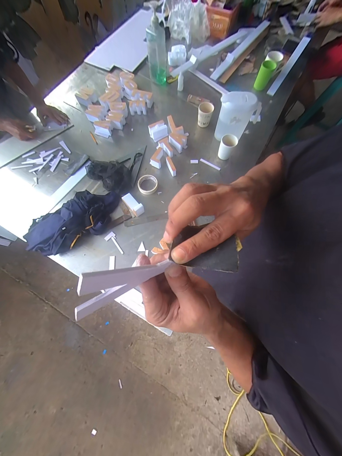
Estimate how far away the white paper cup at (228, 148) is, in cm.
74.5
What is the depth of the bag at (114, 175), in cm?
75.7
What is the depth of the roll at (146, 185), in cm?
74.4
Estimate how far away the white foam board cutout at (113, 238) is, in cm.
67.6
